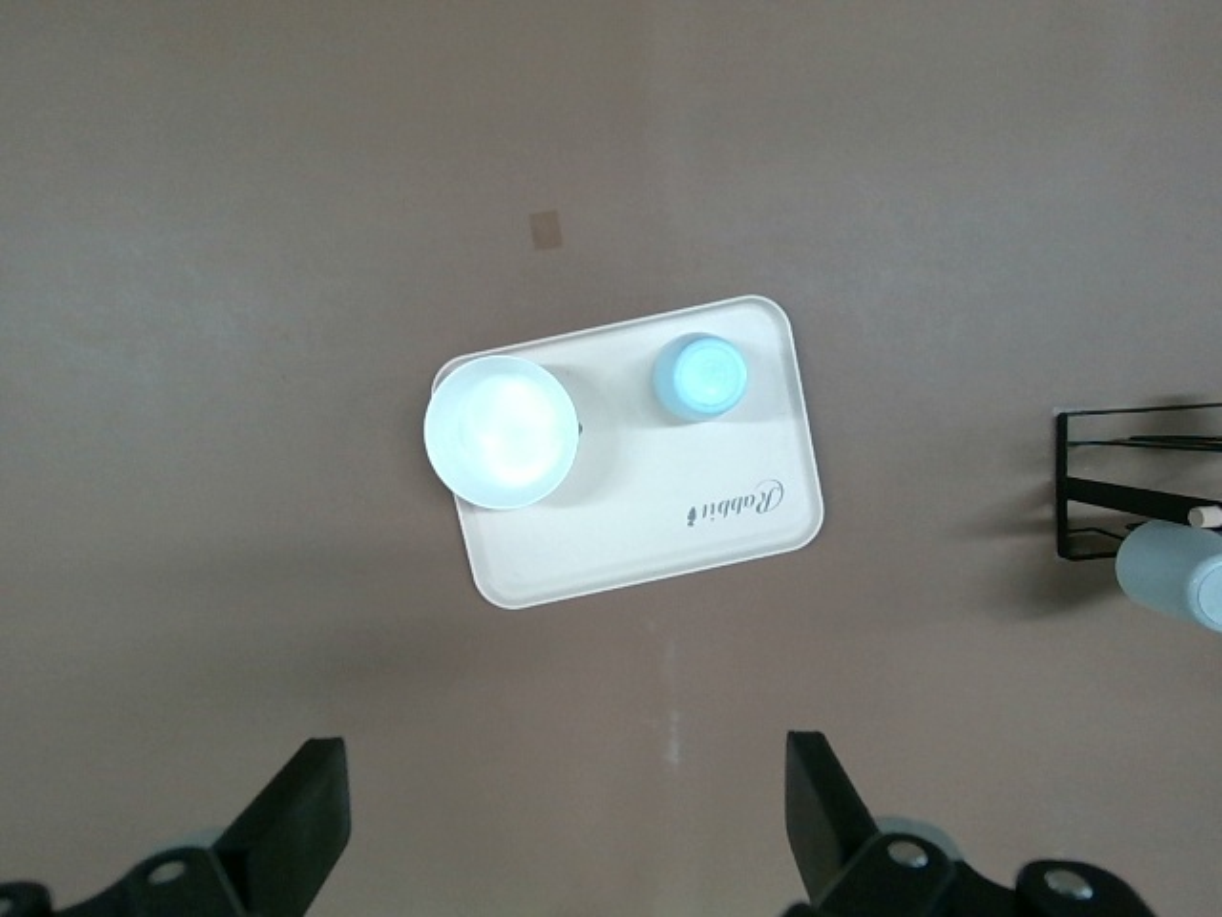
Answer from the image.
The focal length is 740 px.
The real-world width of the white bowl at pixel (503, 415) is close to 12 centimeters.
